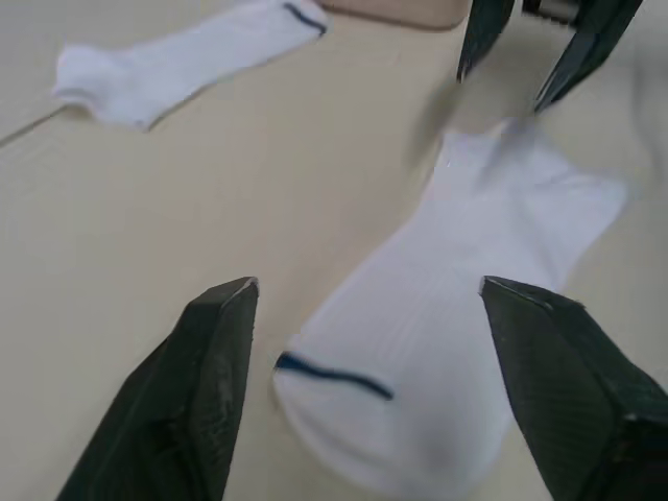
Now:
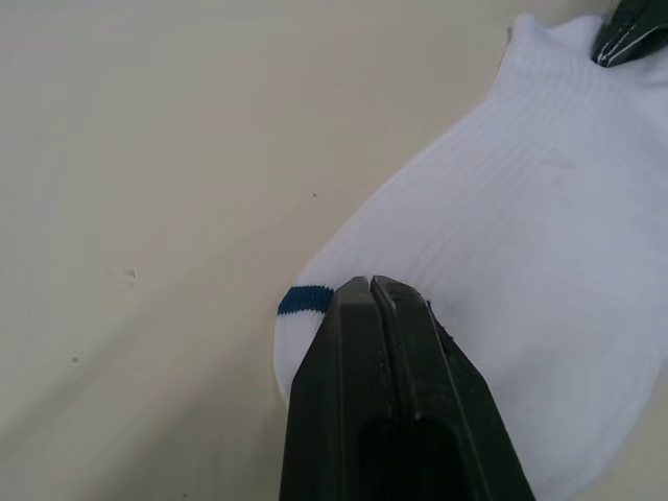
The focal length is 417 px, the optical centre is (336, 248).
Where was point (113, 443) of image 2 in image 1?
out of view
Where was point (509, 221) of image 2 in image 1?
[425, 346]
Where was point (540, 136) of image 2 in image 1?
[441, 266]
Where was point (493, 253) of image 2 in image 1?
[415, 375]
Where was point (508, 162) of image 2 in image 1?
[420, 295]
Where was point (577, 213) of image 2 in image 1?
[472, 329]
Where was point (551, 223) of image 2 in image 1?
[454, 342]
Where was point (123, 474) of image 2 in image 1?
out of view
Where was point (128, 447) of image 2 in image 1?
out of view
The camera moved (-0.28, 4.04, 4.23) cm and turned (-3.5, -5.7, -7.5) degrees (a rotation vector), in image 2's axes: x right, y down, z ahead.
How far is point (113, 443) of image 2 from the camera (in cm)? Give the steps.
Match in image 1: out of view, so can't triangulate
Depth by eye ≈ 8.6 cm
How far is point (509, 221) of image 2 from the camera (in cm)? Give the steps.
Match in image 1: (425, 346)
Lens distortion: small
With the camera's turn undone = (425, 346) rotated by (3.5, 5.7, 7.5) degrees = (456, 335)
Disparity in y = 335 - 221 = 114 px
Pixels from centre = 335 - 248 = 87 px
Depth = (focal length · move down - pixels from centre · move ahead) / disparity = (417 · 4.04 - 87 · 4.23) / 114 = (1684.68 - 368.01) / 114 = 1316.67 / 114 = 11.5 cm
